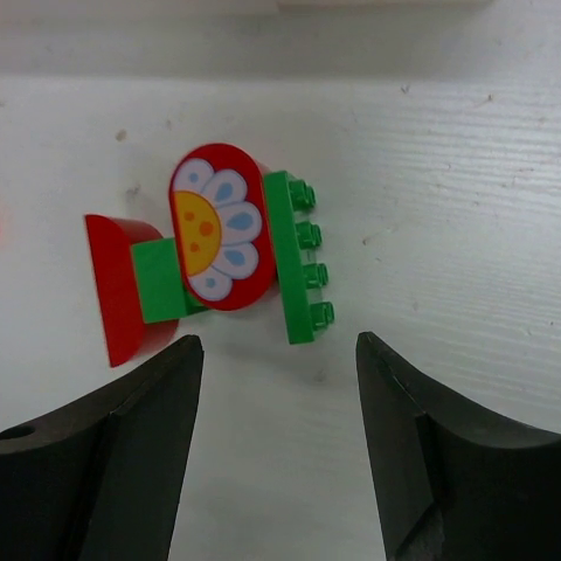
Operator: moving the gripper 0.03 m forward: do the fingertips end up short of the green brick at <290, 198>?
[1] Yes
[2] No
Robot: [1]
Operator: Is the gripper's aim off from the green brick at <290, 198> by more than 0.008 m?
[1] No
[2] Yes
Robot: [2]
